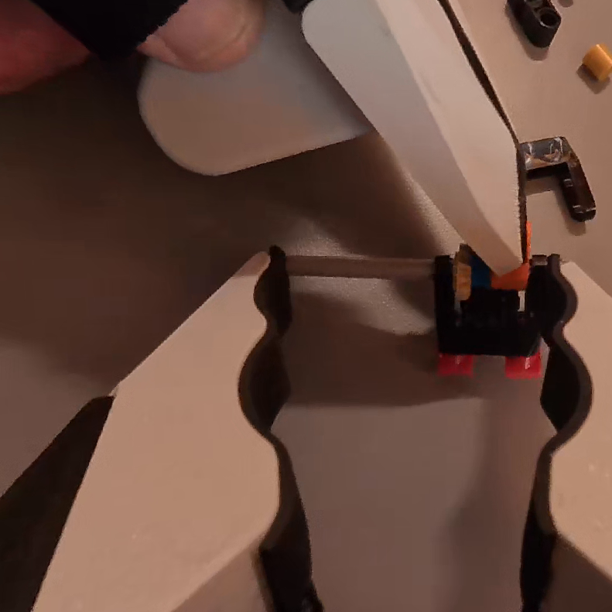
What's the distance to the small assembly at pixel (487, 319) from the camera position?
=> 13.5 centimeters
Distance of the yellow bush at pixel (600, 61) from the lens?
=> 16.8 centimeters
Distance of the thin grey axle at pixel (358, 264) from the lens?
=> 14.9 centimeters
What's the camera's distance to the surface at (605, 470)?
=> 7.3 centimeters
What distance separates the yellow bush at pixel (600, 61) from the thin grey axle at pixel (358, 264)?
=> 9.6 centimeters
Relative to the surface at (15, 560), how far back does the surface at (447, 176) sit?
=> 3.4 centimeters
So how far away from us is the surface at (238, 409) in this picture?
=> 9.1 centimeters
